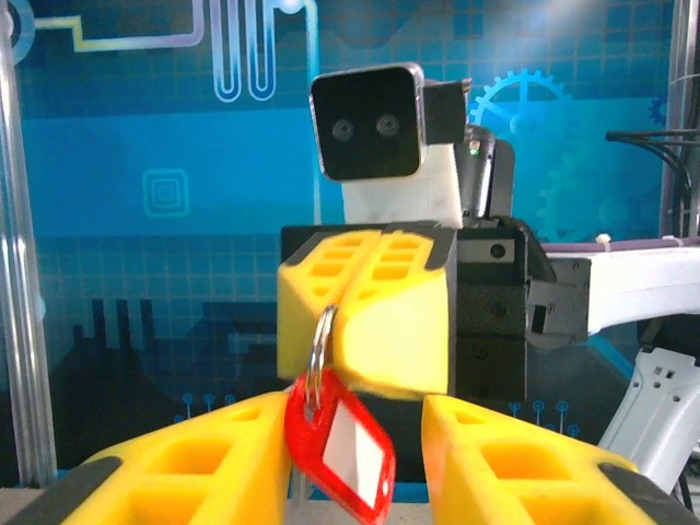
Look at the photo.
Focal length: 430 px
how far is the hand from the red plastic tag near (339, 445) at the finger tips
~0.3 inches
